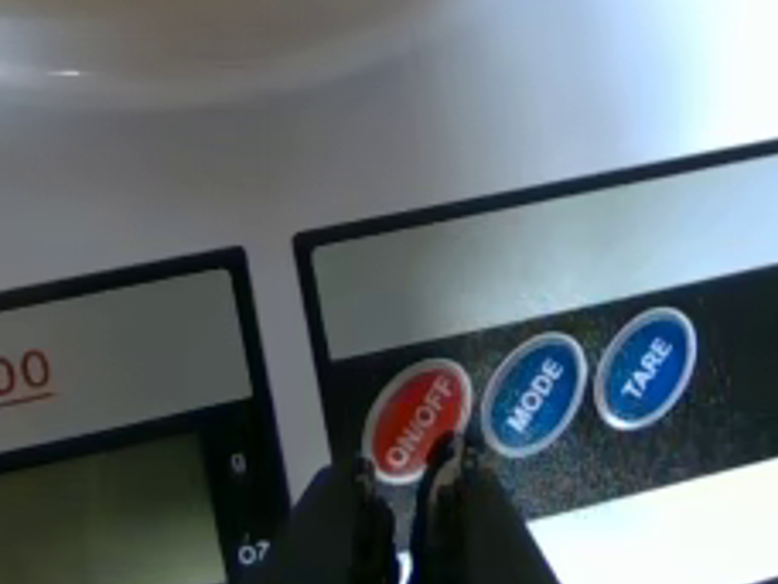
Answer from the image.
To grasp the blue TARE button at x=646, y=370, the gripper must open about 1 centimeter.
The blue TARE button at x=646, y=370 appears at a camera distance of 13 centimeters.
